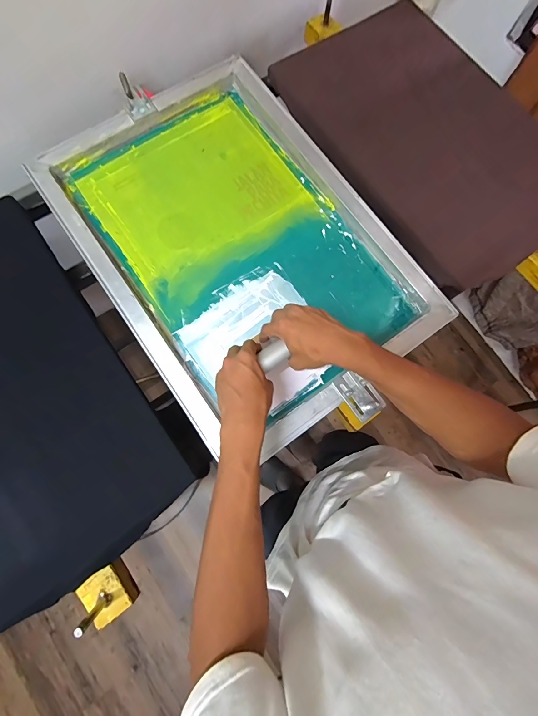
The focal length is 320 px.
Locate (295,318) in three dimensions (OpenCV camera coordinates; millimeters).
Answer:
(35, -52, 419)

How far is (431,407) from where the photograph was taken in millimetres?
368

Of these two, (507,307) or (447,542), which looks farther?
(507,307)

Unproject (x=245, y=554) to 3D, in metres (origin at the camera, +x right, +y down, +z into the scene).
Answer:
(-0.023, 0.193, 0.315)

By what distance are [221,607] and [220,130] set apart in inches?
30.00

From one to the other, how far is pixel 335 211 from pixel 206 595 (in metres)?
0.615

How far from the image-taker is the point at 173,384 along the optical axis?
505 mm

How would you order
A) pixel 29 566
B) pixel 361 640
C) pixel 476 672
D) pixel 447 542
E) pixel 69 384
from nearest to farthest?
pixel 476 672 < pixel 361 640 < pixel 447 542 < pixel 29 566 < pixel 69 384

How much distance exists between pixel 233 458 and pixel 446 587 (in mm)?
210

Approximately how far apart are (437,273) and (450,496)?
17.53 inches

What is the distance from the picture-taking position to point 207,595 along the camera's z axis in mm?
301

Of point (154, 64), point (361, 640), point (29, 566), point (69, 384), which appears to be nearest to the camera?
point (361, 640)

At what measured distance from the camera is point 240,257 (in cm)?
58.0

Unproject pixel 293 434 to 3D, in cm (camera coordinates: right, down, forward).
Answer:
(3.7, 11.8, 49.6)

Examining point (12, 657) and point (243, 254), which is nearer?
point (243, 254)

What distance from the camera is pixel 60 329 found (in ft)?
2.010

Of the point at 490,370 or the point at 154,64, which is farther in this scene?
the point at 490,370

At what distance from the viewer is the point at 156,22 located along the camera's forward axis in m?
0.680

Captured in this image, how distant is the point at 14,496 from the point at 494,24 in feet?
4.936

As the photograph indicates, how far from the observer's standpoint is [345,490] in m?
0.486

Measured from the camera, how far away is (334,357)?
0.391m

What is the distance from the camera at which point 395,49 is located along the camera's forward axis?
26.63 inches

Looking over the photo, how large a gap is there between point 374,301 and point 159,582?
1.336m
